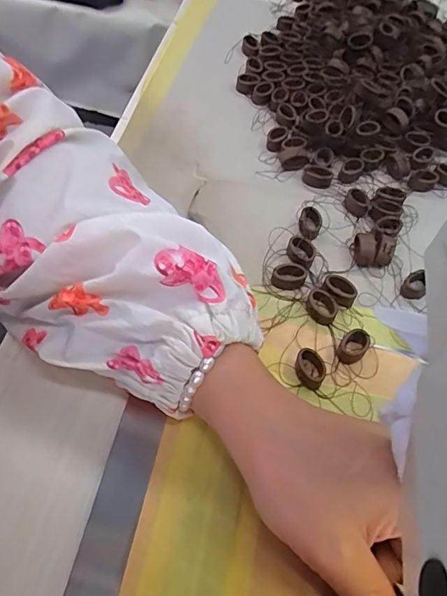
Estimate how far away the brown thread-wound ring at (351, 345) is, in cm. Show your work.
Endpoints: (364, 330), (342, 364)
True size ≈ 2.3 cm
Size in the image = sqrt((364 - 342)^2 + (364 - 330)^2) = 40 px
Focal length ≈ 470 px
Depth = focal length * true size / size in the image = 470 * 2.3 / 40 = 27.0 cm
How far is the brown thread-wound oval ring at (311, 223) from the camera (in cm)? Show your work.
Endpoints: (310, 206), (310, 240)
True size ≈ 2.3 cm
Size in the image = 240 - 206 = 34 px
Depth = focal length * true size / size in the image = 470 * 2.3 / 34 = 31.8 cm
